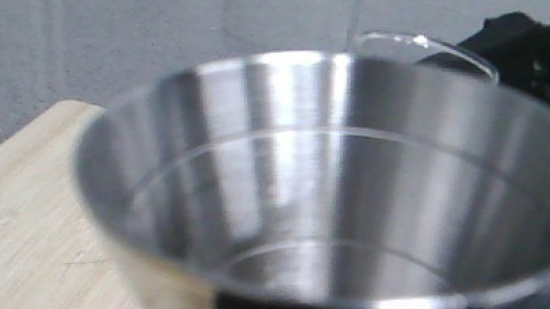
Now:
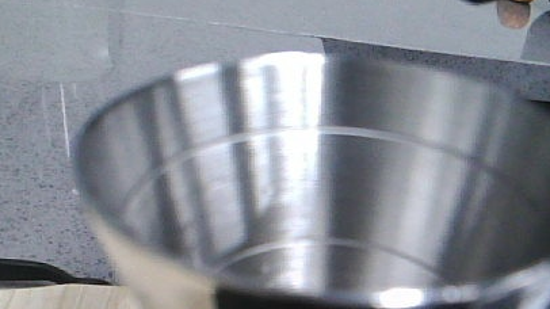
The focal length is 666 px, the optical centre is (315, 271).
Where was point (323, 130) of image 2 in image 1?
moved
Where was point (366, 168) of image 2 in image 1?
moved
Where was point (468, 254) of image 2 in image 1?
moved
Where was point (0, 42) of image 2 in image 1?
[294, 5]
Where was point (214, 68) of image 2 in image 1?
moved
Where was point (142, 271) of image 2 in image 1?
on the gripper
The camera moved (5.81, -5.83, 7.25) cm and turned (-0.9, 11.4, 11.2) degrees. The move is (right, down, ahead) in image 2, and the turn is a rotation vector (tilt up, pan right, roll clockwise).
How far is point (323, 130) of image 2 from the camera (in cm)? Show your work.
Match in image 1: it moved, so can't triangulate
Depth ≈ 10.5 cm
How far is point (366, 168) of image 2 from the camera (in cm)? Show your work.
Match in image 1: it moved, so can't triangulate
Depth ≈ 10.8 cm
